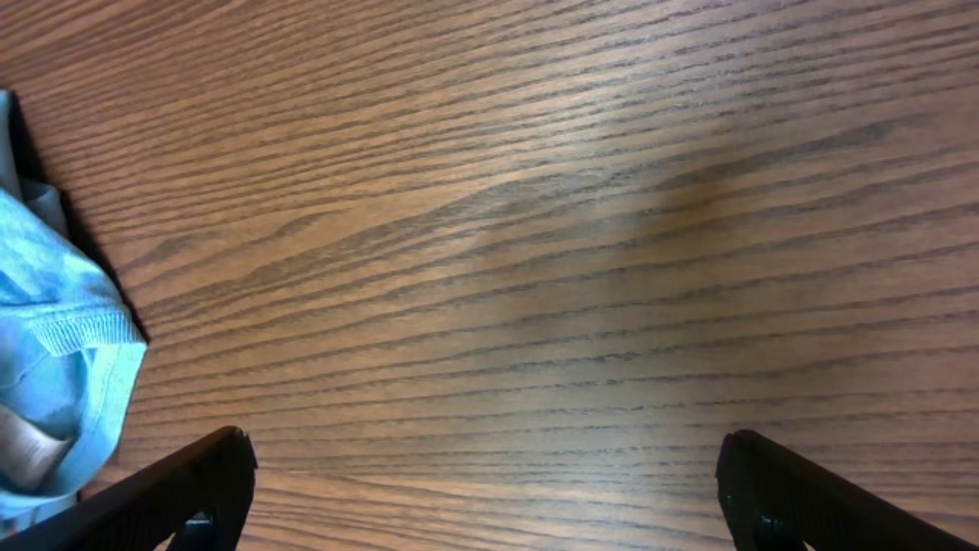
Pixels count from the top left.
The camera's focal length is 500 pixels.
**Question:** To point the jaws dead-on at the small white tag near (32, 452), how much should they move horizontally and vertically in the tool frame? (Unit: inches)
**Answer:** 9.4 in to the left; 4.8 in down.

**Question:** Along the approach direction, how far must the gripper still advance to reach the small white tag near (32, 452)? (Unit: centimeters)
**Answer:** 12.4 cm.

